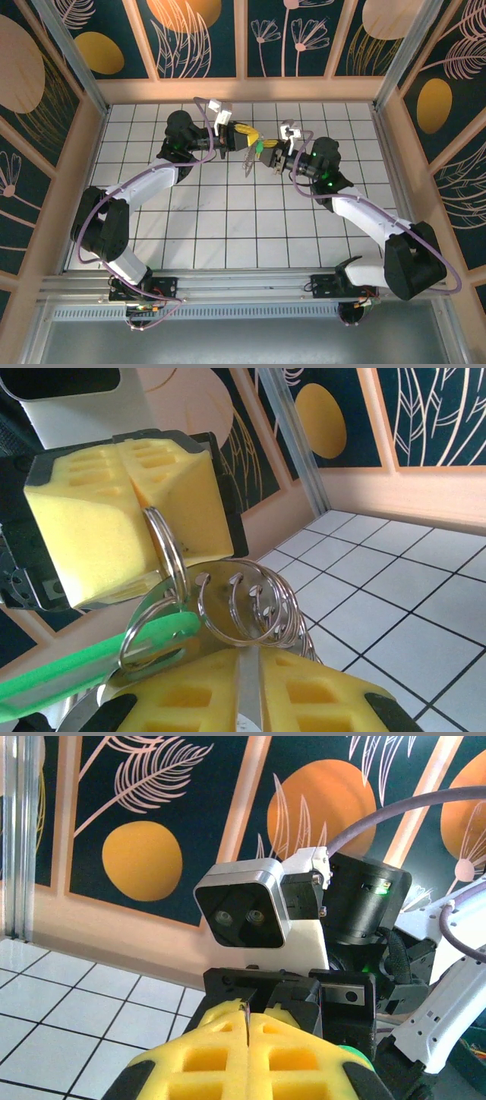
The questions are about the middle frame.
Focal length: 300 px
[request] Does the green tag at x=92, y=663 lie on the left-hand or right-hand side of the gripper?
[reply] Left, that's it.
